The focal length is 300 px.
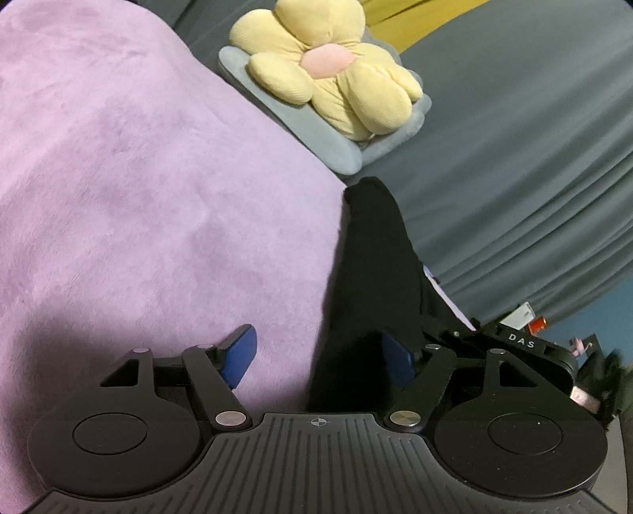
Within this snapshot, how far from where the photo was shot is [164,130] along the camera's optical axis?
0.175 metres

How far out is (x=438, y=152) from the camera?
0.911m

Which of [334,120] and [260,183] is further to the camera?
[334,120]

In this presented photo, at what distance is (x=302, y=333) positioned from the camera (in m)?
0.181

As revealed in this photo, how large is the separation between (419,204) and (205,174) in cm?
97.5

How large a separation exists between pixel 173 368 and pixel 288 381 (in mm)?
80

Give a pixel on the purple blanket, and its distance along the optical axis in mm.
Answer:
(139, 178), 147 mm

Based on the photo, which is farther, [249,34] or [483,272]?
[483,272]

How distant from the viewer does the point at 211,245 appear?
0.555ft

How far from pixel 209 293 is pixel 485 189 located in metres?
1.096

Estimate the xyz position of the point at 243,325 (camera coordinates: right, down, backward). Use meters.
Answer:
(-0.039, 0.034, -0.152)

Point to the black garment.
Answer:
(376,269)

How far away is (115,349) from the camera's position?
0.101 meters

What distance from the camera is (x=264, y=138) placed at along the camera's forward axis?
29.7 cm

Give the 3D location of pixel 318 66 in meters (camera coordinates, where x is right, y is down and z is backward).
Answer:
(0.003, -0.485, -0.619)

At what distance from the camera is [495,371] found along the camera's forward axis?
7.5cm

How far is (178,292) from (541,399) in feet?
0.514

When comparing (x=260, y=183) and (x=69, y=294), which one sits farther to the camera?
(x=260, y=183)

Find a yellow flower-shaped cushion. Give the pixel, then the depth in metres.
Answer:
(332, 79), 0.623 metres

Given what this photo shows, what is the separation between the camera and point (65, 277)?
9.6 cm
